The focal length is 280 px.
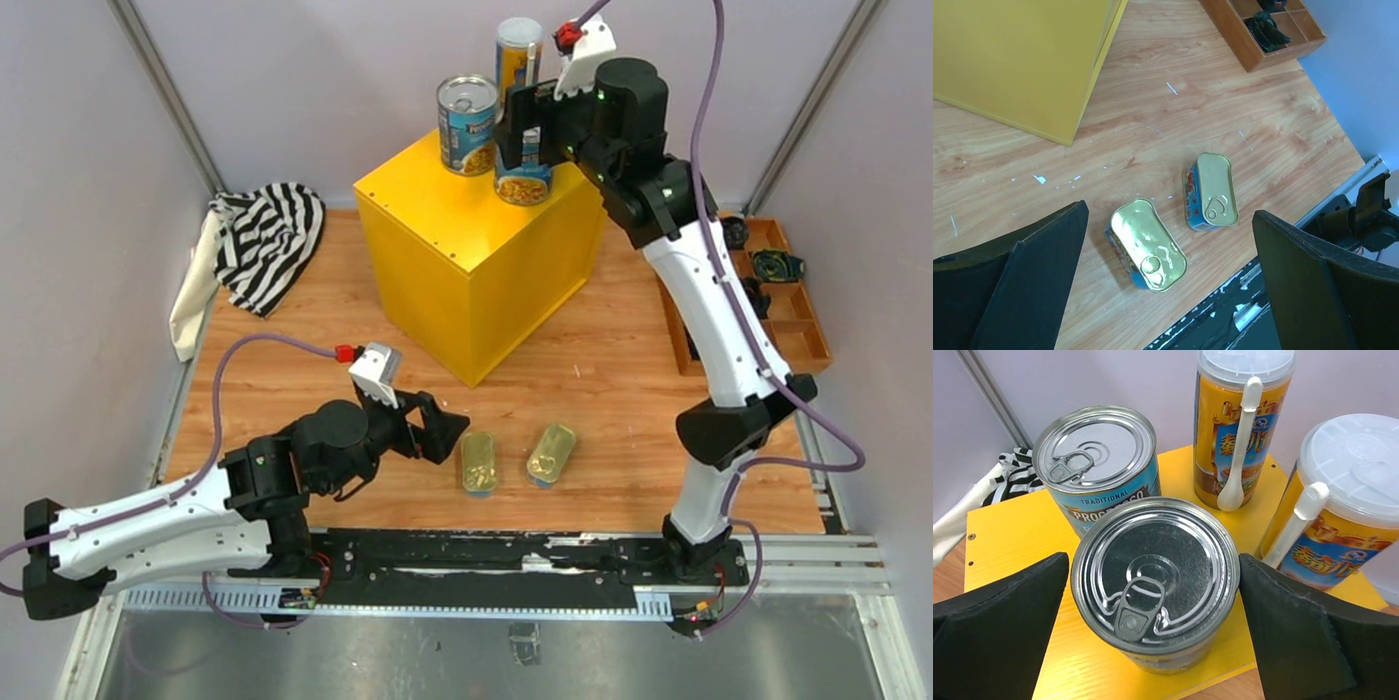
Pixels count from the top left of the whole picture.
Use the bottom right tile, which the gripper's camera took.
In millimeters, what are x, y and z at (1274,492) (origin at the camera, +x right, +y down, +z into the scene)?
(117, -33, 299)

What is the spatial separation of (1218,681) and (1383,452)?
0.183 m

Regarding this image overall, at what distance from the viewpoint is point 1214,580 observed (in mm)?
136

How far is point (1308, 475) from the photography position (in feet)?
0.431

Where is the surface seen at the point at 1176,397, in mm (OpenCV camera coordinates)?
(21, -207, 468)

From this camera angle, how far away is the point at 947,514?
703 mm

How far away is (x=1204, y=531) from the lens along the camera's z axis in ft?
0.497

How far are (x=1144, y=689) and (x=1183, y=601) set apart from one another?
119 mm

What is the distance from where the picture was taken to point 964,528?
730 mm

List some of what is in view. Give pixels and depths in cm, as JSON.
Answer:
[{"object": "blue-labelled can", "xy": [1096, 470], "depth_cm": 18.5}, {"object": "wide silver-topped can", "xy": [1155, 577], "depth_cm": 14.2}]

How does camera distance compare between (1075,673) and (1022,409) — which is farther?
(1022,409)

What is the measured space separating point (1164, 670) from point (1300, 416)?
0.375m

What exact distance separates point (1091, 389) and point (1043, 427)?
26.0cm

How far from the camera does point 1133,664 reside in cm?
21.9

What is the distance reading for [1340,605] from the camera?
0.080 meters

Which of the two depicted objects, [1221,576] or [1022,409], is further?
[1022,409]

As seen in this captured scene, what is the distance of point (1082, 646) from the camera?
229mm

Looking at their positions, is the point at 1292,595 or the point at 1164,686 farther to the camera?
the point at 1164,686
